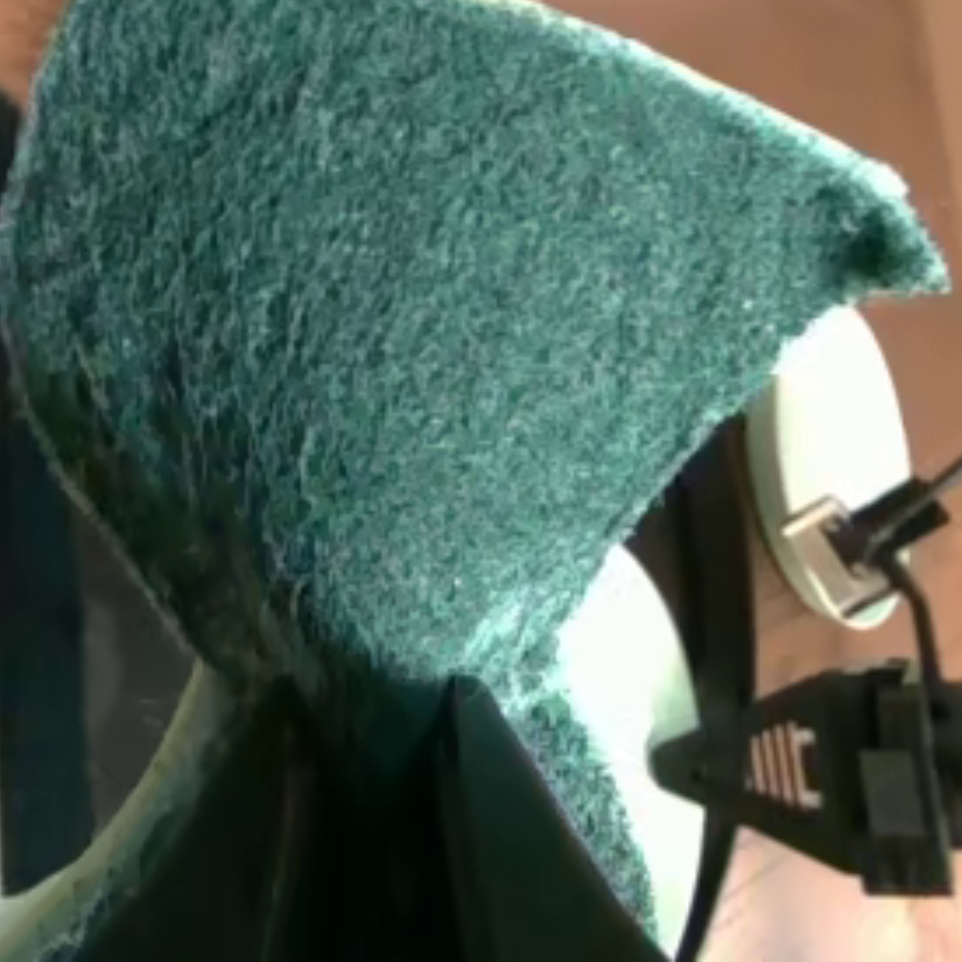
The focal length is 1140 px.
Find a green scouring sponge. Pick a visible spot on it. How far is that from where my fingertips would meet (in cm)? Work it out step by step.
Where the fingertips would meet: pixel (362, 736), depth: about 9.5 cm
Green scouring sponge: pixel (421, 257), depth: about 8.1 cm
Ahead = object depth - fingertip depth = 8.1 - 9.5 = -1.4 cm
Right of the fingertips: about 0.4 cm
Down from the fingertips: about -3.9 cm
Straight-line distance = sqrt(ahead^2 + right^2 + down^2) = sqrt((-1.4)^2 + 0.4^2 + (-3.9)^2) = 4.2 cm
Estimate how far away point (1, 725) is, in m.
0.265
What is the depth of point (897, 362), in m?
0.752
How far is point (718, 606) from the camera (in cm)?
53.6
